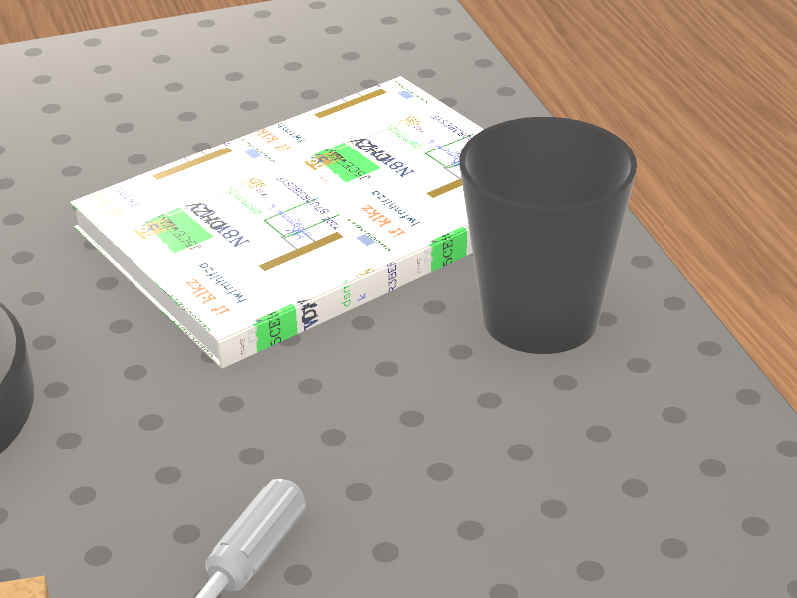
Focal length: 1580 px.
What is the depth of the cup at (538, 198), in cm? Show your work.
Actual size ~ 11.9 cm
Edges: (503, 343), (559, 118)
Apparent size = sqrt((559 - 503)**2 + (343 - 118)**2) = 232 px
Distance = focal length * actual size / apparent size = 1580 * 11.9 / 232 = 81.0 cm
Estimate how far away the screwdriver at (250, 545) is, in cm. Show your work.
Actual size ~ 2.1 cm
Edges: (230, 529), (267, 559)
Apparent size = sqrt((267 - 230)**2 + (559 - 529)**2) = 48 px
Distance = focal length * actual size / apparent size = 1580 * 2.1 / 48 = 69.1 cm
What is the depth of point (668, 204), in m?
2.462
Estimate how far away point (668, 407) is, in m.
0.778
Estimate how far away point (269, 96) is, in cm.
103.0
